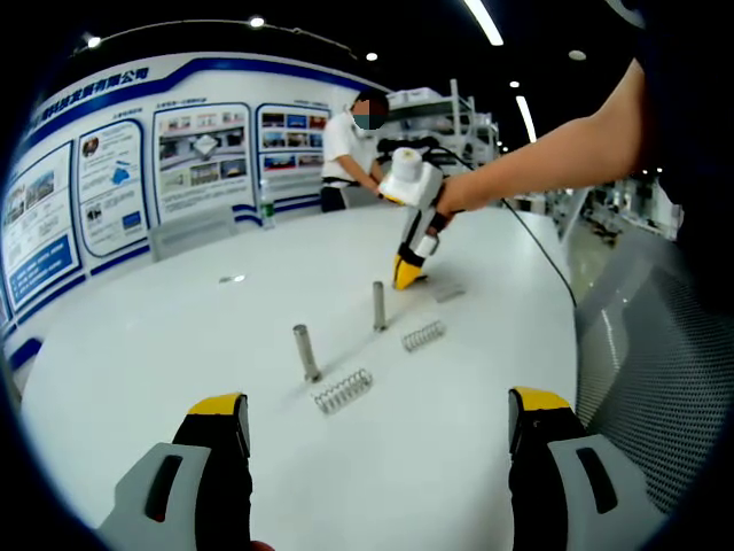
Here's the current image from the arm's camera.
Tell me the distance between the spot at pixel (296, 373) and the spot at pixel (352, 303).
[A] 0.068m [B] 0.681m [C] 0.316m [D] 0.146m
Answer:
[D]
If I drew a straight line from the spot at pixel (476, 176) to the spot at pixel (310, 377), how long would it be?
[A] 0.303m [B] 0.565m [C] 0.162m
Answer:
[A]
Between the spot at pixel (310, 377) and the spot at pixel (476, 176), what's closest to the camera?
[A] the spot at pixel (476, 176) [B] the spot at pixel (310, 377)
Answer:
[B]
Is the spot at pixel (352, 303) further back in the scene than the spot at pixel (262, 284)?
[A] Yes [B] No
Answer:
[B]
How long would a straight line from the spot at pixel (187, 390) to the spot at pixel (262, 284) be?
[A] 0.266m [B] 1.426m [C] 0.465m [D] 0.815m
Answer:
[A]
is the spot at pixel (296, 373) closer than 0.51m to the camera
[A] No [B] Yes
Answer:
[B]
